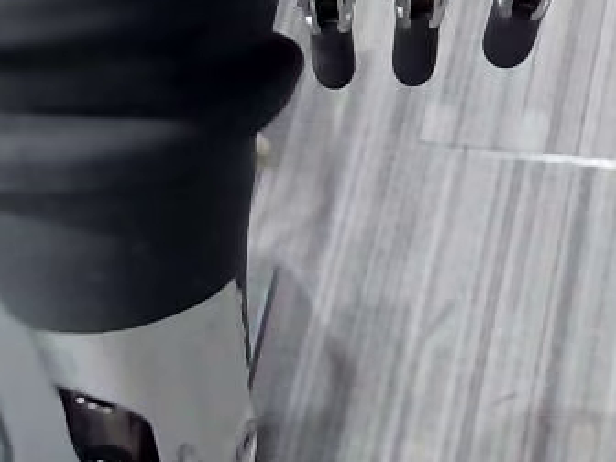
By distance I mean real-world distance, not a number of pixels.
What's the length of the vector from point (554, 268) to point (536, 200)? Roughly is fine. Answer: Roughly 78 mm.
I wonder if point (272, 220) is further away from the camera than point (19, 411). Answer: Yes
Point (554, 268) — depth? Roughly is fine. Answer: That's 571 mm.
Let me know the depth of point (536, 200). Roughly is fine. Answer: Depth: 594 mm.
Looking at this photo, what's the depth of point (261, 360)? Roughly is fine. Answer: It's 717 mm away.
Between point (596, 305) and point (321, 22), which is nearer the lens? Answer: That's point (321, 22).
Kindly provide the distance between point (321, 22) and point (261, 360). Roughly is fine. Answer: Estimated: 615 mm.
